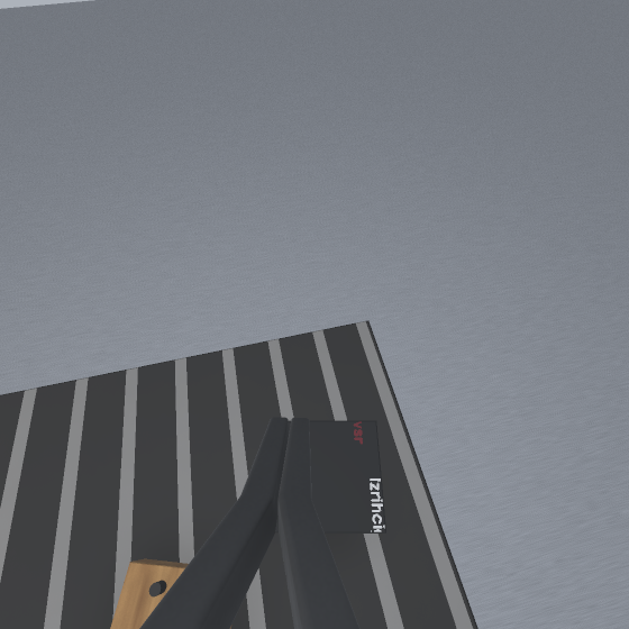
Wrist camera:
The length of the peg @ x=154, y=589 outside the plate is 0.4 inches.
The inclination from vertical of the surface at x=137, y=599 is 90°.
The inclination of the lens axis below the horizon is 59°.
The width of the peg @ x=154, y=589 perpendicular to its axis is 0.3 inches.
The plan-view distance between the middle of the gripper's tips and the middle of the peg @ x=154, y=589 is 4.9 inches.
